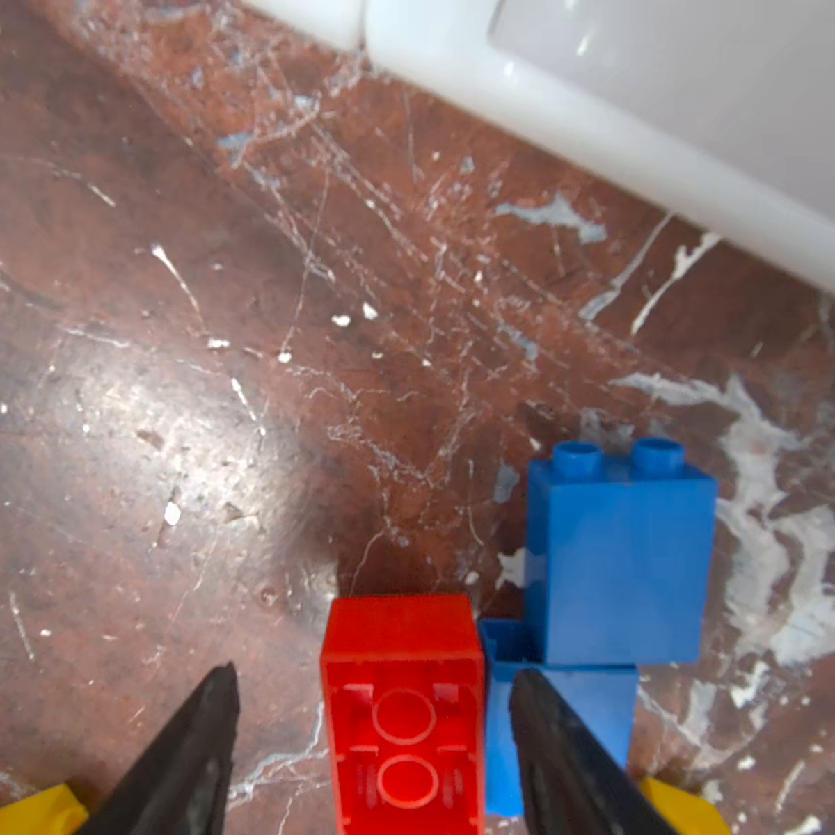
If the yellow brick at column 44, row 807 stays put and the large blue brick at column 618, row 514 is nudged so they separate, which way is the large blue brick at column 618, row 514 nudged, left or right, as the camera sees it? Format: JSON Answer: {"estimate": "right"}
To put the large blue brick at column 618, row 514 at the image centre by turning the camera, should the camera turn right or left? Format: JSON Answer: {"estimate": "right"}
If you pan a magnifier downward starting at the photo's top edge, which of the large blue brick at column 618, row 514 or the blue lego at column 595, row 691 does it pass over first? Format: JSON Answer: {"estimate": "the large blue brick"}
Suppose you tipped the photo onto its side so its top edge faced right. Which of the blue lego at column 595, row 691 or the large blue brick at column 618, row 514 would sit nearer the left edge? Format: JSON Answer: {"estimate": "the blue lego"}
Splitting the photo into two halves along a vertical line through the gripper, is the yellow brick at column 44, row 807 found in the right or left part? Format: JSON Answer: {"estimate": "left"}
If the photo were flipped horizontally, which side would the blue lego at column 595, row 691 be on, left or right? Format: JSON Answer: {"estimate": "left"}
